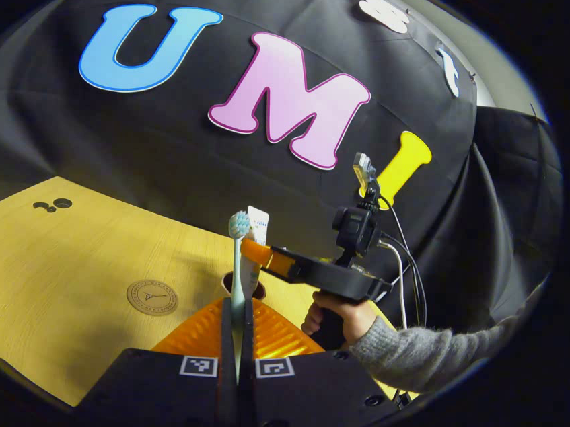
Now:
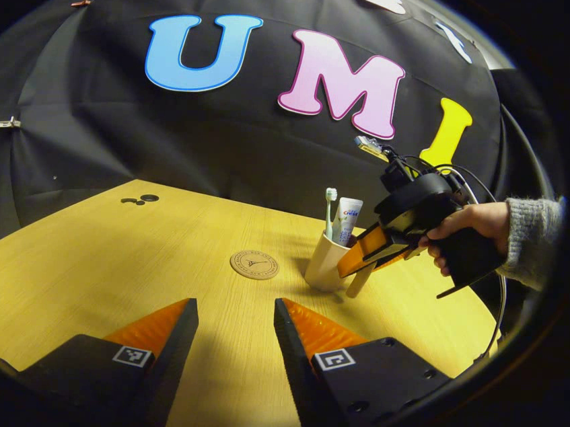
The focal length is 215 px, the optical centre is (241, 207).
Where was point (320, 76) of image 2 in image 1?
[266, 90]
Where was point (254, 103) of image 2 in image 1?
[182, 112]
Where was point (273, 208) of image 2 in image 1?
[189, 225]
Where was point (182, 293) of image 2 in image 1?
[77, 324]
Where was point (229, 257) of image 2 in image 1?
[126, 288]
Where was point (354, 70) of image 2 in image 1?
[309, 87]
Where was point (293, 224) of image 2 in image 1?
[207, 247]
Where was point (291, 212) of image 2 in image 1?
[210, 231]
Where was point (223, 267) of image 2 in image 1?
[119, 298]
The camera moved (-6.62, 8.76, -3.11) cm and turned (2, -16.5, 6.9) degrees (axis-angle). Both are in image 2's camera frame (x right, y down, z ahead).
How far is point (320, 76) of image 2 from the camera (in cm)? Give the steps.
Same point in image 1: (266, 90)
Lens distortion: too large to triangulate
Estimated depth ≈ 44.0 cm
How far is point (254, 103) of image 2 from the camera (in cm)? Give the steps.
Same point in image 1: (182, 112)
Lens distortion: too large to triangulate
Estimated depth ≈ 50.8 cm
